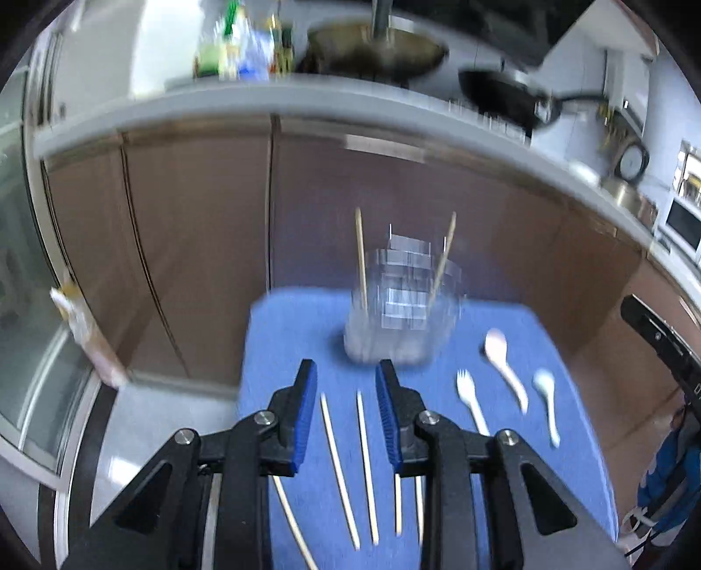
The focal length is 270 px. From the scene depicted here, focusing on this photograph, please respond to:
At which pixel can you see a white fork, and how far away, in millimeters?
[471, 401], 330 millimeters

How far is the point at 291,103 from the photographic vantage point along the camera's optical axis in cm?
27.0

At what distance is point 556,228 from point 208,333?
0.78m

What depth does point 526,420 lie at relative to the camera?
1.021ft

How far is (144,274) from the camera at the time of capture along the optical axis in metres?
0.41

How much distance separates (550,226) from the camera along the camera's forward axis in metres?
0.42

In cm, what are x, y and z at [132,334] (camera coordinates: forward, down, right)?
(51.6, 10.0, -54.4)

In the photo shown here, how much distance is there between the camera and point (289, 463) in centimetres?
6.6

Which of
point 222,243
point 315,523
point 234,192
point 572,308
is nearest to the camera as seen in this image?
point 315,523

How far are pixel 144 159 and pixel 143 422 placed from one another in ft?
2.48

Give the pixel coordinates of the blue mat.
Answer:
(560,438)

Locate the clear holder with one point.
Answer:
(401, 307)

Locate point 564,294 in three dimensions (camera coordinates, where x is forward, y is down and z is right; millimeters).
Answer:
(556, 0, 594)

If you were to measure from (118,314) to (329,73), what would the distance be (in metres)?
0.77

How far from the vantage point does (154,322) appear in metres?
0.50

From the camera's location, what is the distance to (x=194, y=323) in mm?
509

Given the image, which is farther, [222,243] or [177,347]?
[177,347]

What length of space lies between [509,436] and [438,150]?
0.37 meters

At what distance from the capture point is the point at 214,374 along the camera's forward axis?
0.64 m

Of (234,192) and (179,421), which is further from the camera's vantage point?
(179,421)
